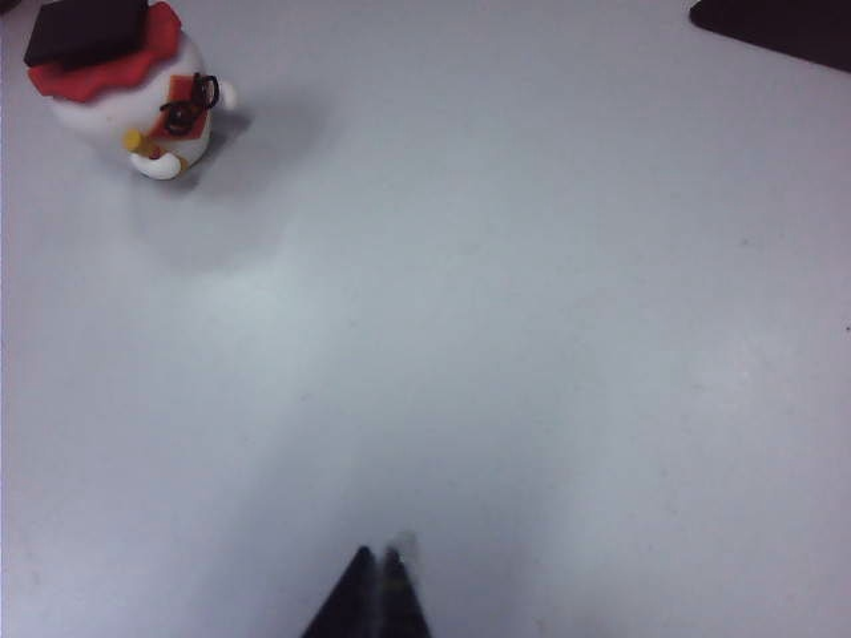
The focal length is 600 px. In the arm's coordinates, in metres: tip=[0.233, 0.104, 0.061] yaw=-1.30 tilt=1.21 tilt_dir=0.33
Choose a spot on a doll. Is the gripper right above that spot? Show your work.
Doll: pixel (126, 87)
Going straight down, the gripper lands at: (428, 619)
Offset right in the image: about -0.093 m
Offset up in the image: about 0.145 m
Image right, in the arm's axes = (cos(yaw), sin(yaw)) = (cos(-1.30), sin(-1.30)) = (0.267, -0.964)
Image up, in the arm's axes = (-sin(yaw), cos(yaw)) = (0.964, 0.267)
Move = offset right * image right + offset up * image up = -0.093 * (0.267, -0.964) + 0.145 * (0.964, 0.267) = (0.115, 0.128) m
Goal = tip + move = (0.233, 0.104) + (0.115, 0.128) = (0.348, 0.232) m
Distance to move = sqrt(0.115^2 + 0.128^2) = 0.172 m
Lined up (within 0.02 m)? 0.172 >= 0.02, so no
